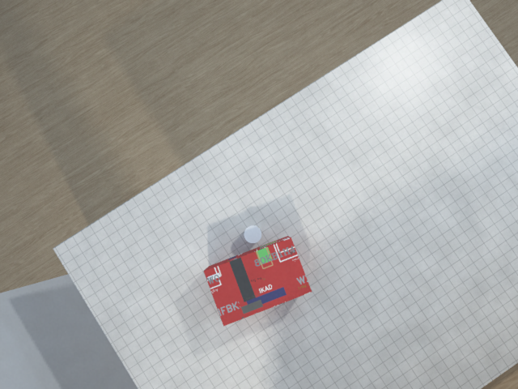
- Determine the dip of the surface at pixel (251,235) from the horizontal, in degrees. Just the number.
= 0
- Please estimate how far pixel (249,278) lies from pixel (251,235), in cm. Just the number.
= 7.5
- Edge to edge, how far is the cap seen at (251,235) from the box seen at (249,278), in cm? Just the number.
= 1.0
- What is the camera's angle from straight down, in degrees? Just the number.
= 4
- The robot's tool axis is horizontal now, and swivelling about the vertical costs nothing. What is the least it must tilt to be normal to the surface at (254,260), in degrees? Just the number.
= 90
